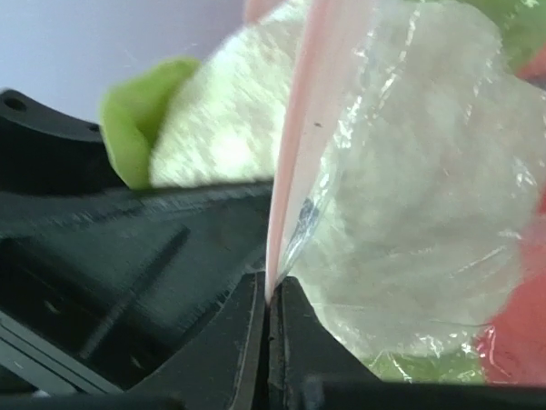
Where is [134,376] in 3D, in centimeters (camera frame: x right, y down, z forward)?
(-4.0, 4.9, 16.6)

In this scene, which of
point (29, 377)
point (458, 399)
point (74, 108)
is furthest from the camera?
point (74, 108)

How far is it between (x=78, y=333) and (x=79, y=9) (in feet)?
1.56

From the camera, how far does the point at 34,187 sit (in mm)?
199

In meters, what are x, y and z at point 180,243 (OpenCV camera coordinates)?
(-0.024, 0.010, 0.153)

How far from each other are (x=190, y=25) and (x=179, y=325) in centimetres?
49.3

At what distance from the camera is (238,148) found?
0.471 feet

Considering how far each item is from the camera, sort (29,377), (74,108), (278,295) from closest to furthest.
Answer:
(278,295)
(29,377)
(74,108)

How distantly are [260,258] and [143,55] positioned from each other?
0.50m

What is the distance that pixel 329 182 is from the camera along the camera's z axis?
0.463ft

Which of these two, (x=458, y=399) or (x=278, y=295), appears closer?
(x=458, y=399)

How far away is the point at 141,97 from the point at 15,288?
0.06 m

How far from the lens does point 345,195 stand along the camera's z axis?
0.14m

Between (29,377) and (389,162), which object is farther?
(29,377)

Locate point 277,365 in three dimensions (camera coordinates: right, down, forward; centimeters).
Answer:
(0.1, 2.4, 8.9)

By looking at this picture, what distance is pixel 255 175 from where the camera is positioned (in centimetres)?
14.4

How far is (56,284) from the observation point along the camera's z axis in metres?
0.17

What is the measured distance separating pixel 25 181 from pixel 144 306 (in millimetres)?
69

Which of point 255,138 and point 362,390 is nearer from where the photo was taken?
point 362,390

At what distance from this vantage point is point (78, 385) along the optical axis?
0.16 m

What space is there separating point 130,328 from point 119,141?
54mm

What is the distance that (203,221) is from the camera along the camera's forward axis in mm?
149

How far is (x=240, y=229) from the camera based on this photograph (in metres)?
0.15
